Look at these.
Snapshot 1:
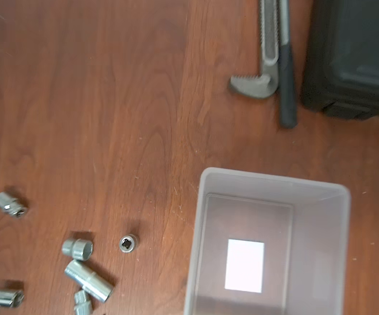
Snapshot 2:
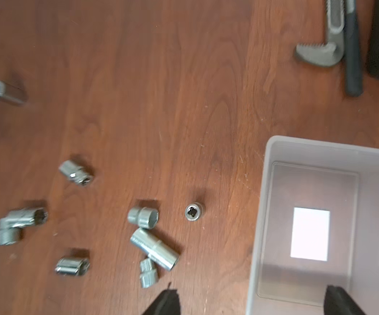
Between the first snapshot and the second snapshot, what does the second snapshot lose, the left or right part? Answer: right
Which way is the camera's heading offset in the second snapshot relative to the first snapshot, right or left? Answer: left
